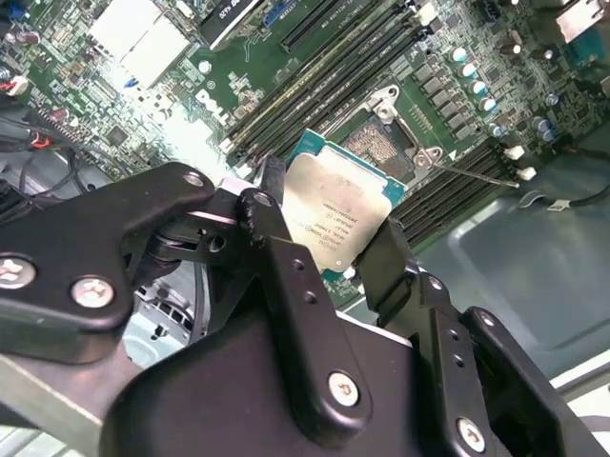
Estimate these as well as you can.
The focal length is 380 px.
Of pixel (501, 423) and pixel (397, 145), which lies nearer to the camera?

For pixel (501, 423) versus pixel (397, 145), closer to the camera is pixel (501, 423).

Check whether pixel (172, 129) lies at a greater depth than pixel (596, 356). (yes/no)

Yes

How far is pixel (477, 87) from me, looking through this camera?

From the lens, pixel (477, 87) is about 24.6 centimetres away.

